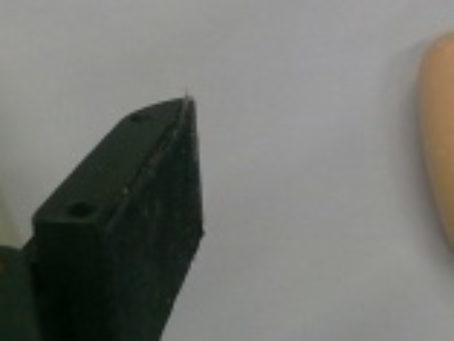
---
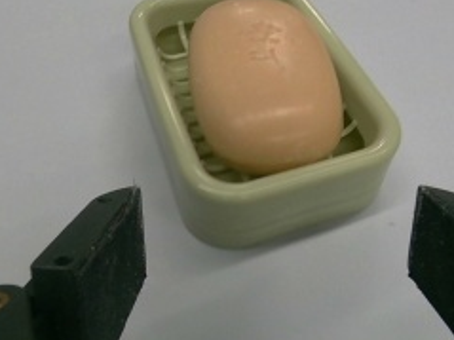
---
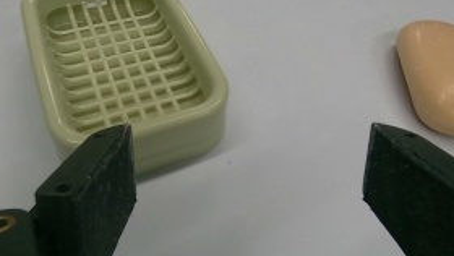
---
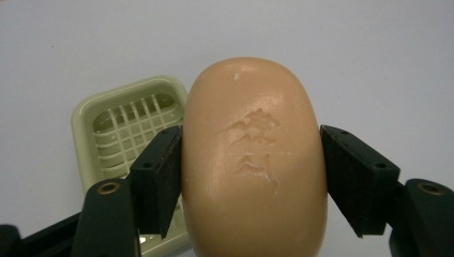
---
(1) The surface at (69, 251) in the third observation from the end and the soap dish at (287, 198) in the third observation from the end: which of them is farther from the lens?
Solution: soap dish at (287, 198) in the third observation from the end
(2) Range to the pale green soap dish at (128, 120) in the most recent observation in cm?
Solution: 18.5
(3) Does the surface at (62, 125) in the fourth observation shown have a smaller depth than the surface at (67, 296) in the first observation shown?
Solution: no
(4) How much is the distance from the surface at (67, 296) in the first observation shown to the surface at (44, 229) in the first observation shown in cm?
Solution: 0.8
